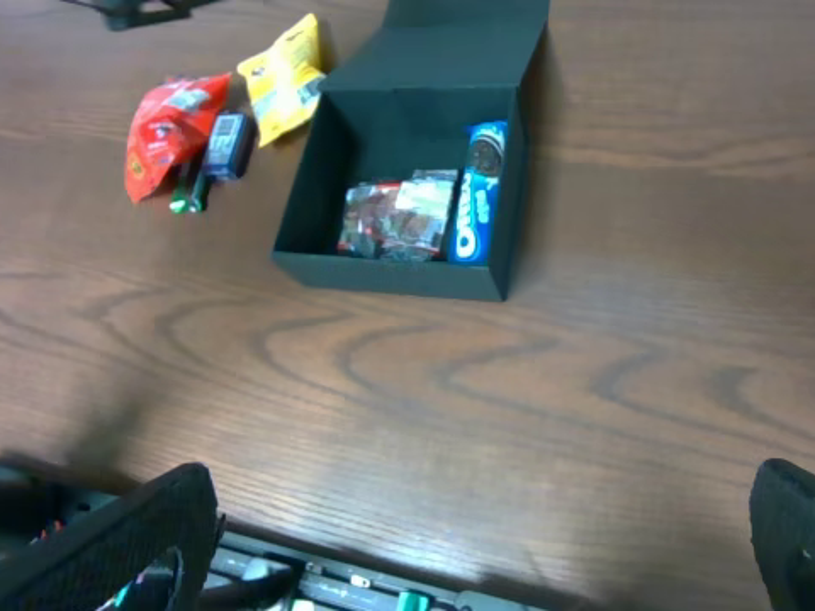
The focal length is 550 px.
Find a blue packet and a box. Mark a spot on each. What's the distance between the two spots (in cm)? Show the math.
Blue packet: at (477, 196), depth ~ 49.5 cm
Box: at (430, 82), depth ~ 51.4 cm
Gap across the image ~ 11.9 cm
Depth gap = 51.4 - 49.5 = 1.9 cm
Total distance = sqrt(gap across the image**2 + depth gap**2) = sqrt(11.9**2 + 1.9**2) = 12.1 cm
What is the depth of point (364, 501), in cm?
46.5
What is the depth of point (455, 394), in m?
0.482
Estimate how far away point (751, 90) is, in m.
0.530
